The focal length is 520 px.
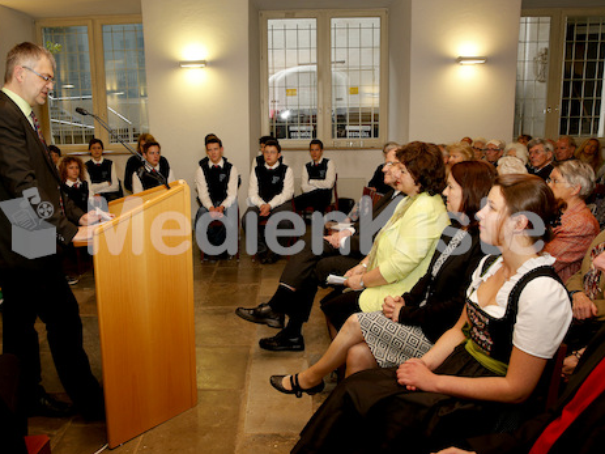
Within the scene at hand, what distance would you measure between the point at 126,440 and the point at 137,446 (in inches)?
2.4

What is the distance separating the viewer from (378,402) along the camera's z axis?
1.57m

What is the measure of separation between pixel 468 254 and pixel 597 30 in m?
7.69

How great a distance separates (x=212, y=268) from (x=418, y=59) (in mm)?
3962

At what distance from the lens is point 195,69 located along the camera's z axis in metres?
6.86

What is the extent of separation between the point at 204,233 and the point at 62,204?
3.42 metres

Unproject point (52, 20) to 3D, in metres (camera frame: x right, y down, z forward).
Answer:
(-3.72, -3.08, 7.61)

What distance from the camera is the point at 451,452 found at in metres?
1.32

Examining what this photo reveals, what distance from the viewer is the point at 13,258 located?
2.10 meters

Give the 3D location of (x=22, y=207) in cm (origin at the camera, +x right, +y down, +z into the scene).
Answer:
(-112, -8, 203)

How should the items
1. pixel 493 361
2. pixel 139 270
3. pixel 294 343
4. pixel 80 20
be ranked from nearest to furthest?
1. pixel 493 361
2. pixel 139 270
3. pixel 294 343
4. pixel 80 20

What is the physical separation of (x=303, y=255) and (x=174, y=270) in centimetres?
113

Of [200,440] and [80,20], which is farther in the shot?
[80,20]

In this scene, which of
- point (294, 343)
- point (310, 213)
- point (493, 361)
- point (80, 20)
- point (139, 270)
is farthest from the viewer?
point (80, 20)

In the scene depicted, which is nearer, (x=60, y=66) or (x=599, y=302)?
(x=599, y=302)

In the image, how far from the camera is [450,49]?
272 inches

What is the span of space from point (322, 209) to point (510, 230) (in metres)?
4.59

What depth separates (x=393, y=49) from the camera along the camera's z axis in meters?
7.62

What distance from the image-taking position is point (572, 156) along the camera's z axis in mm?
5728

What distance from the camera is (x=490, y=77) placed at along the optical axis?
7.03m

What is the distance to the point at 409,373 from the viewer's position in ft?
5.32

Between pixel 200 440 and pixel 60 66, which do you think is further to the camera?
pixel 60 66

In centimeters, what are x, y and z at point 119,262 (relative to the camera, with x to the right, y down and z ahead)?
(-70, 13, 196)
